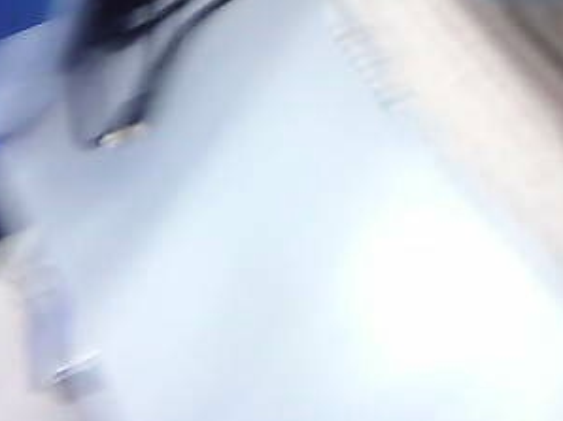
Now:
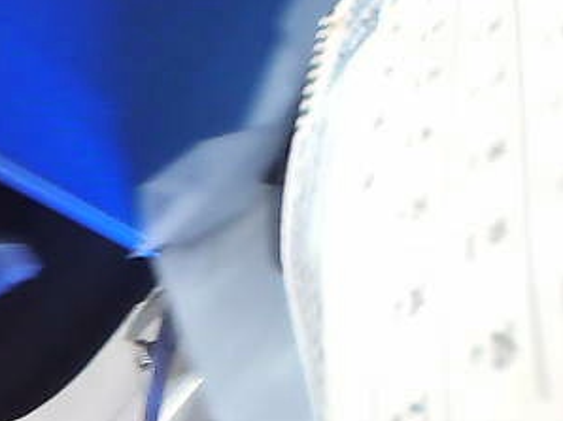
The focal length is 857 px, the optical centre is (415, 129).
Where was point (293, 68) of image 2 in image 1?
out of view
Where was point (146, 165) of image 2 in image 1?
out of view
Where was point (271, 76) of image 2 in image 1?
out of view
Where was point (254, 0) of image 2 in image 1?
out of view
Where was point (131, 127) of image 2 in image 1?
out of view
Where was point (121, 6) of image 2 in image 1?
out of view
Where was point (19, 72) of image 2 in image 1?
out of view
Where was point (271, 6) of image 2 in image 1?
out of view
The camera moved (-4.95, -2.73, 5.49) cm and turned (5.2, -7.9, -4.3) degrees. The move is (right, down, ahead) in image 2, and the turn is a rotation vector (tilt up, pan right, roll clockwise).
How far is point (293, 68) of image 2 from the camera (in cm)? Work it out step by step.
In image 1: out of view, so can't triangulate
Depth by eye ≈ 48.9 cm
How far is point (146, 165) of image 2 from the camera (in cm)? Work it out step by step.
In image 1: out of view, so can't triangulate
Depth by eye ≈ 51.9 cm
